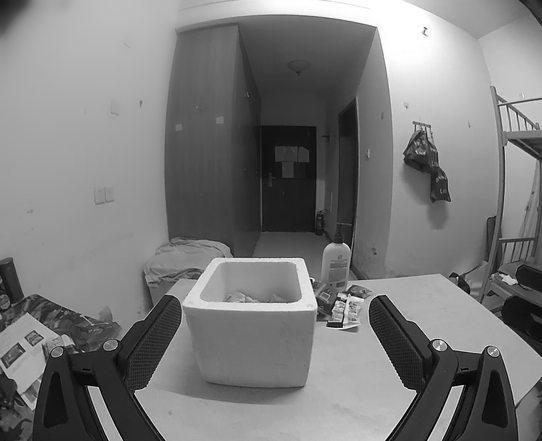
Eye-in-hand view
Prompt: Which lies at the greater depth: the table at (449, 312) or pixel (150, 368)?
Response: the table at (449, 312)

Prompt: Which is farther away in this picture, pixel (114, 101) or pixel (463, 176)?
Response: pixel (463, 176)

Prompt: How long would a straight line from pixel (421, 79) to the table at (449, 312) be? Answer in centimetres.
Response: 198.8 cm

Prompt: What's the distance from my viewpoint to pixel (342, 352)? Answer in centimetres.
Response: 36.4 cm

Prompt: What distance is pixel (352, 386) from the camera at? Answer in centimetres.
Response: 27.5 cm

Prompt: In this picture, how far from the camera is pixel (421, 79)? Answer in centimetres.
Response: 137.6 cm

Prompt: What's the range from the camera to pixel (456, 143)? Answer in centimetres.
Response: 146.1 cm

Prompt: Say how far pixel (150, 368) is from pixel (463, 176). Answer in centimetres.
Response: 240.4 cm

